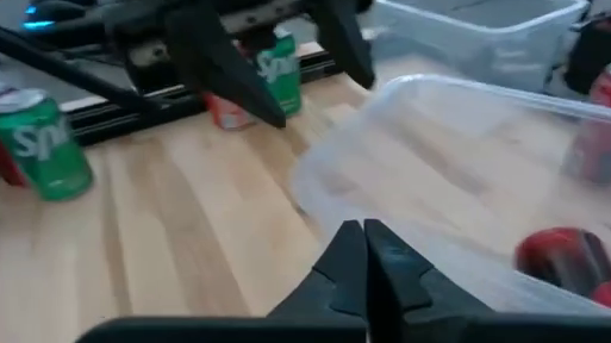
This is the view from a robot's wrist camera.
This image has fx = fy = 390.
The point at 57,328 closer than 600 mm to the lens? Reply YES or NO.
YES
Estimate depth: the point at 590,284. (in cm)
24.2
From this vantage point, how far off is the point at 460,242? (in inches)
14.5
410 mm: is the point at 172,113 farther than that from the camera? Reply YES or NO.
YES
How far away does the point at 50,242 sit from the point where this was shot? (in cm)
41.9
